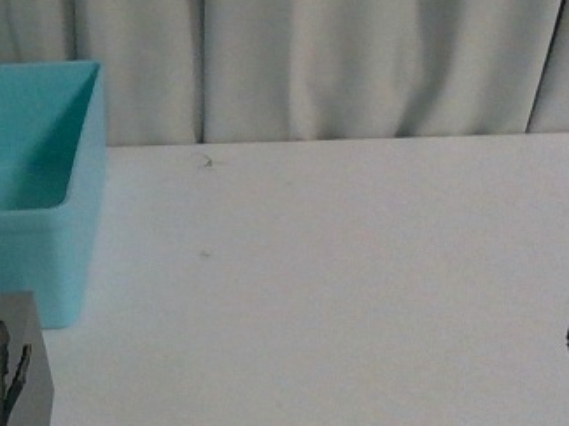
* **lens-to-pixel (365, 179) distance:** 25 inches
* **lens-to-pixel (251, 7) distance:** 24 inches
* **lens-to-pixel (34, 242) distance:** 16 inches
